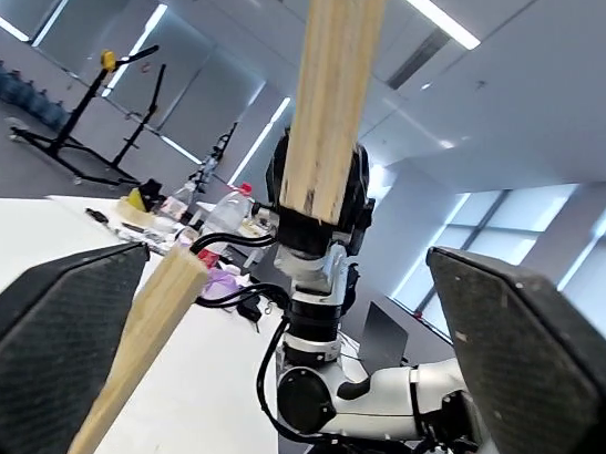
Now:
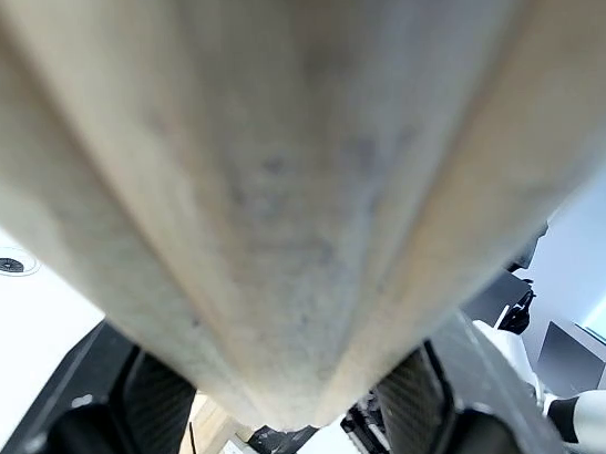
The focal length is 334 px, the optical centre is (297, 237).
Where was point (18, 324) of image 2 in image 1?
out of view
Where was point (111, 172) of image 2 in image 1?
out of view
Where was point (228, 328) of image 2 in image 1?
out of view
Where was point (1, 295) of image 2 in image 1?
out of view
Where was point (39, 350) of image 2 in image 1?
out of view
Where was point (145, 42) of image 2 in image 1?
out of view
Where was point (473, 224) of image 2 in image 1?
out of view
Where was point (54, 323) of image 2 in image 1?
out of view
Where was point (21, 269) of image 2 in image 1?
out of view
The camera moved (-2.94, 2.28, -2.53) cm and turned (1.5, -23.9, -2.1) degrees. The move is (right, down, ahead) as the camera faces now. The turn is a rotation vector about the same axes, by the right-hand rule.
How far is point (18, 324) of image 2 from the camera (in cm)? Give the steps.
Same point in image 1: out of view, so can't triangulate
Estimated depth: about 32.7 cm
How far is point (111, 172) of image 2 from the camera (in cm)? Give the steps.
Same point in image 1: out of view, so can't triangulate
Estimated depth: about 4.0 cm
